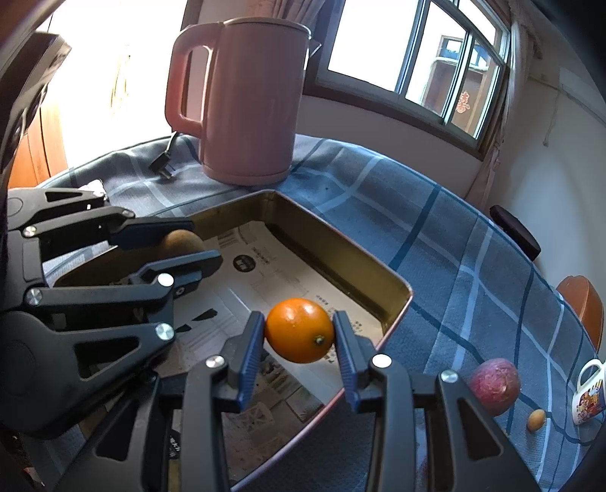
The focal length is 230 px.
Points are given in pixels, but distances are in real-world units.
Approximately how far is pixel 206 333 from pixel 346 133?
1.196 metres

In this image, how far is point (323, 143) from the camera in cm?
36.0

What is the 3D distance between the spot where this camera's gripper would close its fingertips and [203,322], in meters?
0.066

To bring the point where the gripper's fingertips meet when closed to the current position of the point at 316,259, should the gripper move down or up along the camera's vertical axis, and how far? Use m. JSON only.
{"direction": "up", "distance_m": 0.036}

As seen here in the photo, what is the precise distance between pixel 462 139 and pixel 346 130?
118.3cm

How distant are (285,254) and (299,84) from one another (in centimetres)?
22.4

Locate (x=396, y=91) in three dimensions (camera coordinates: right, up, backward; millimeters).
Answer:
(593, 982, -1002)

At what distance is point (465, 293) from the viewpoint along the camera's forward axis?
0.211 meters

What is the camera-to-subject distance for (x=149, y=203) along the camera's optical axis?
22.4 cm

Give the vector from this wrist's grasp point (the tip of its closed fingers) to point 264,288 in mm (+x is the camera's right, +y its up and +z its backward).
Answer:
(-25, 14, -48)

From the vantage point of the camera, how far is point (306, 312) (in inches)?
4.21

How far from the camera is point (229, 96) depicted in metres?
0.221

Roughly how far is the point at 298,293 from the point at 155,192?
0.212 meters

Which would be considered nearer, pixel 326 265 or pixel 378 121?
pixel 326 265

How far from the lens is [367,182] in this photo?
1.001 ft

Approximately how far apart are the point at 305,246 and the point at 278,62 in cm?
22.0

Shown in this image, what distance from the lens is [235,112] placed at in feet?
0.767

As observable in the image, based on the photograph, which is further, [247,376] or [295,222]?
[295,222]

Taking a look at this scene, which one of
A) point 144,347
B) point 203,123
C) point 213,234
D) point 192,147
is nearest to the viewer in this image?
point 144,347

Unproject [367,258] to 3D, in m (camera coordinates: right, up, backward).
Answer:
(0.051, 0.000, -0.159)

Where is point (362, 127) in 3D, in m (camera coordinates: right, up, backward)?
(0.352, 0.695, -1.050)

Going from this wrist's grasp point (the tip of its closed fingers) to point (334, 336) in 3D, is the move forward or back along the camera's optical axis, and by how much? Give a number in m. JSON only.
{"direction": "back", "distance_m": 0.023}

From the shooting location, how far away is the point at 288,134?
0.919 feet

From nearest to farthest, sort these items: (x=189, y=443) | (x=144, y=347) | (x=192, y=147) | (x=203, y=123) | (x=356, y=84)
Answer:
(x=189, y=443), (x=144, y=347), (x=203, y=123), (x=192, y=147), (x=356, y=84)

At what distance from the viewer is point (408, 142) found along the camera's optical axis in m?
1.197

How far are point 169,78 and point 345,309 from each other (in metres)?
0.335

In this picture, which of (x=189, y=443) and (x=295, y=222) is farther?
(x=295, y=222)
